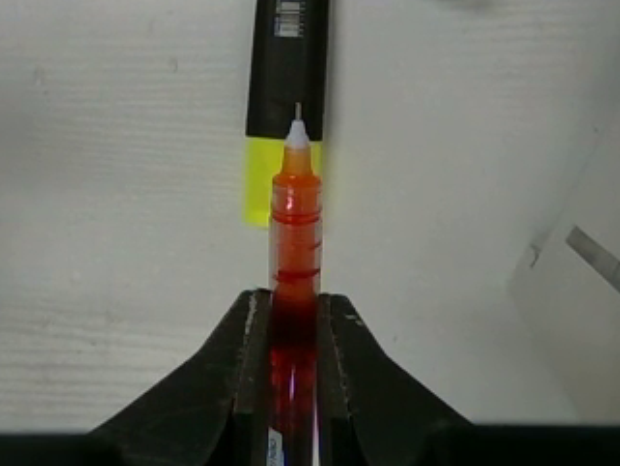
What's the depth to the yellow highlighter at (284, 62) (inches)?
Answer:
10.2 in
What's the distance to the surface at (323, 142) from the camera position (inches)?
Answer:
10.9 in
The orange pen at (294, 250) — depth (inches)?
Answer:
5.5 in
